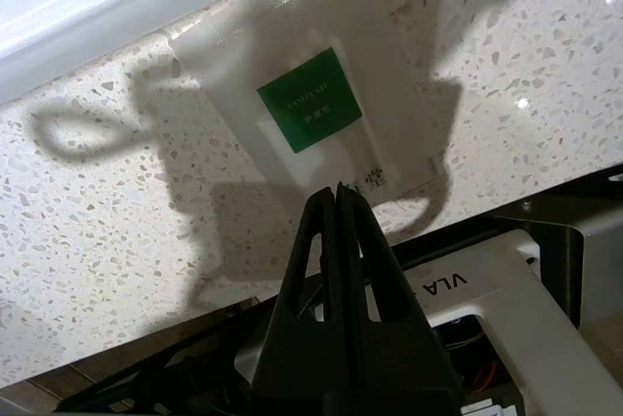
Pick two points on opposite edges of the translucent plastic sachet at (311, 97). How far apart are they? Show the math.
Physical span: about 6.7 cm
Edges: (233, 131), (403, 58)
Span in pixels = sqrt((403 - 233)^2 + (131 - 58)^2) = 185 px
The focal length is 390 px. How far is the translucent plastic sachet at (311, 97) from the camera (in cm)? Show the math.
Depth = focal length * physical span / span in pixels = 390 * 6.7 / 185 = 14.1 cm
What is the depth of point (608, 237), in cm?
30.4
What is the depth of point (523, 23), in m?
0.136
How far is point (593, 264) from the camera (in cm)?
32.2
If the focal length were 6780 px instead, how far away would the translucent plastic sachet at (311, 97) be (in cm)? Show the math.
Depth = focal length * physical span / span in pixels = 6780 * 6.7 / 185 = 245.5 cm
